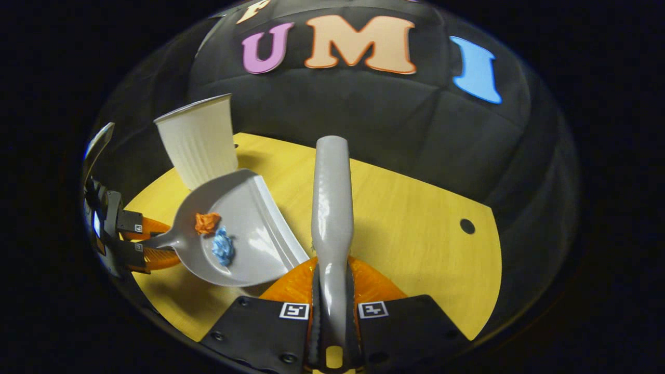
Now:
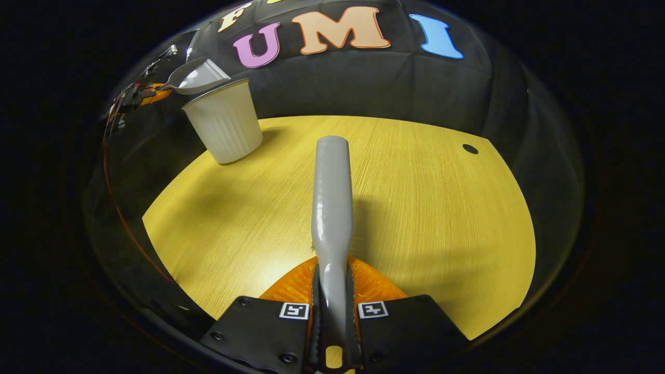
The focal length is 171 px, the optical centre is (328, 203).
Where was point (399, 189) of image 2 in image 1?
hidden
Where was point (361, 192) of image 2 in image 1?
hidden
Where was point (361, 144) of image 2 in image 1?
hidden
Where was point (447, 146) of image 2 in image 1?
[440, 219]
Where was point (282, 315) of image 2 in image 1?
on the gripper
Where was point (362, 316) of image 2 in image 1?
on the gripper
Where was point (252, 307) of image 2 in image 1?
on the gripper
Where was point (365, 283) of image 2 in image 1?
on the gripper
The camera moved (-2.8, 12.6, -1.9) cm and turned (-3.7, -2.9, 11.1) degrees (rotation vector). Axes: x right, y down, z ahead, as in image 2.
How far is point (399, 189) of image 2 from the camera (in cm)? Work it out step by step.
Match in image 1: hidden, so can't triangulate
Depth ≈ 23.5 cm
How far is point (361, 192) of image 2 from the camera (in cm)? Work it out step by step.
Match in image 1: hidden, so can't triangulate
Depth ≈ 23.9 cm
